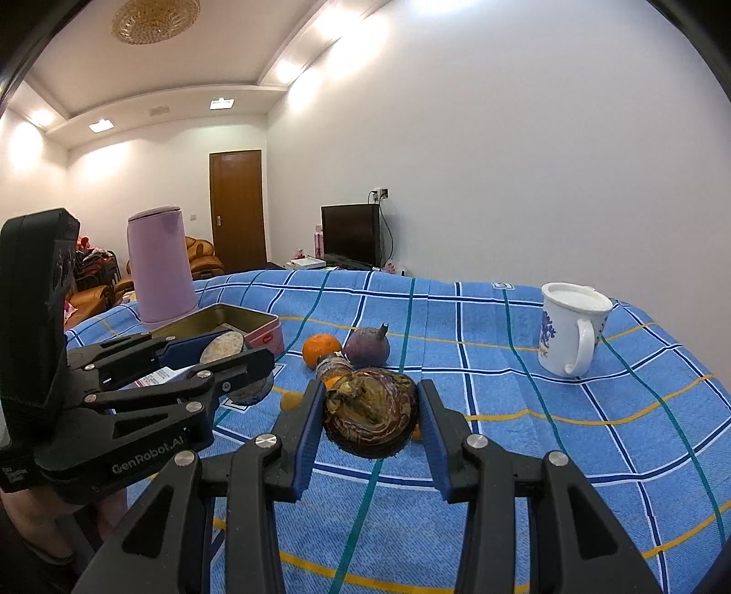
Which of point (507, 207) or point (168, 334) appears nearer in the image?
point (168, 334)

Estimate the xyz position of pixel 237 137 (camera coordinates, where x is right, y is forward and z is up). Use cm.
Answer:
(-211.0, 349.6, 284.5)

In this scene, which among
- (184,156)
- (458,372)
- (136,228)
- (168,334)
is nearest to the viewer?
(458,372)

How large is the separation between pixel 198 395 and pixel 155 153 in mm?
4854

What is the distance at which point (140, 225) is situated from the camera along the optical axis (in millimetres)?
370

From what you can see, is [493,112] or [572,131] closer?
[572,131]

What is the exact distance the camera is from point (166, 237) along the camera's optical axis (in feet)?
1.340

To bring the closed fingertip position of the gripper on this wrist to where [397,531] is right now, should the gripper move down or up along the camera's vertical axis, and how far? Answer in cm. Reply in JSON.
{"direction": "down", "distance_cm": 9.7}

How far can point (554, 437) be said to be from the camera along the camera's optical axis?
0.601 ft

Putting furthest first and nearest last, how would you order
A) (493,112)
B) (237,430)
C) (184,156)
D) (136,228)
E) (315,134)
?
(184,156) > (315,134) > (493,112) > (136,228) > (237,430)

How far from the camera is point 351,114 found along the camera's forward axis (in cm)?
192.4

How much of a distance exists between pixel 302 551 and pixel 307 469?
0.104m

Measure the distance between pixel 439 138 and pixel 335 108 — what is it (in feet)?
4.407

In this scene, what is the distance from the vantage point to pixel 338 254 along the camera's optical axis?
227.6cm

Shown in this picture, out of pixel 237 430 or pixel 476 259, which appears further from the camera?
pixel 476 259

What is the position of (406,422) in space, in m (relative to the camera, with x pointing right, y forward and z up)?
(0.015, 0.105, -0.043)

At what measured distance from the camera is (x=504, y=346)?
0.359m

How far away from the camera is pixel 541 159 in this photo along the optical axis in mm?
953

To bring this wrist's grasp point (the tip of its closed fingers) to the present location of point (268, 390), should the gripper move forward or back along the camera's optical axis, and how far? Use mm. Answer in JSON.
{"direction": "forward", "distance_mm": 42}

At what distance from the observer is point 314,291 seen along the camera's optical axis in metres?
0.483

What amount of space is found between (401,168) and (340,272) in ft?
4.906

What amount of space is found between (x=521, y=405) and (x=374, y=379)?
193 millimetres

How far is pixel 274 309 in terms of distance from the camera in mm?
455

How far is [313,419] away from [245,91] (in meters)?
4.331

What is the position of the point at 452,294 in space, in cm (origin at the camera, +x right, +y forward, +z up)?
(13.0, 42.5, 3.1)

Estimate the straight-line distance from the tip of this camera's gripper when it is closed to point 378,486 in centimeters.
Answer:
9.4

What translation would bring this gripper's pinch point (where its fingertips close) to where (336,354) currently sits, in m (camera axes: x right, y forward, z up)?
(-0.034, 0.160, -0.005)
